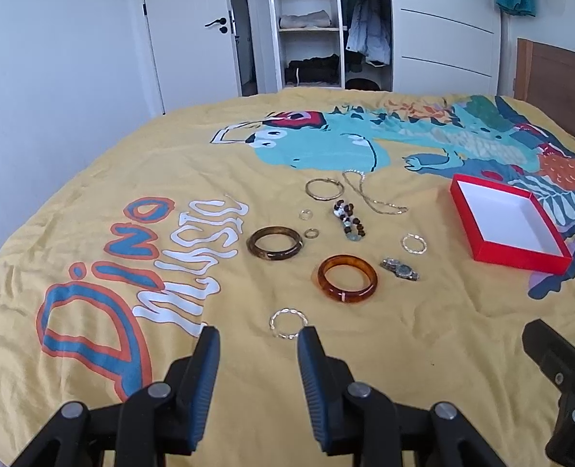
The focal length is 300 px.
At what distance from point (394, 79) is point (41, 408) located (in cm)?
188.8

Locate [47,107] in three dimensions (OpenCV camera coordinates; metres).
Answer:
(-1.314, -0.755, 1.145)

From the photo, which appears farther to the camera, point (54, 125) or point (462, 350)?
point (54, 125)

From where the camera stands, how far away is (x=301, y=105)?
104.5cm

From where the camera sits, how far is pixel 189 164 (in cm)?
64.7

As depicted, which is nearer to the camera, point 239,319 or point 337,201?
point 239,319

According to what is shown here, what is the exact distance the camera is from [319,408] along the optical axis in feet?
0.242

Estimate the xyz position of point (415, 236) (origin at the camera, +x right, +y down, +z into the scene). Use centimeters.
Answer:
(19.9, 0.2, 42.9)

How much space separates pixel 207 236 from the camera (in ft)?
1.398

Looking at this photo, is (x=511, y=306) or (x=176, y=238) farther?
(x=176, y=238)

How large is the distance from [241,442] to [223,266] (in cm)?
21.5

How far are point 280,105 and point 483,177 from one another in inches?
31.00

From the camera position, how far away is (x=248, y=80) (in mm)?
1915

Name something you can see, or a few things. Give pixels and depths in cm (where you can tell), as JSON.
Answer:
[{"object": "red box", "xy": [509, 224], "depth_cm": 44.5}, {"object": "watch", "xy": [399, 269], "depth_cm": 37.3}, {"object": "dark bangle", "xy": [274, 244]}, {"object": "yellow bedspread", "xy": [215, 414]}, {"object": "chain necklace", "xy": [377, 206]}, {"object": "beaded bracelet", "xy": [349, 220]}]

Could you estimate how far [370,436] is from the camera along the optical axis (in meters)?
0.057

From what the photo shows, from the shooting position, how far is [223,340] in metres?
0.284

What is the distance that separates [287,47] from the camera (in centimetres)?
170.8

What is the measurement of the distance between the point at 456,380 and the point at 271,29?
1727 mm
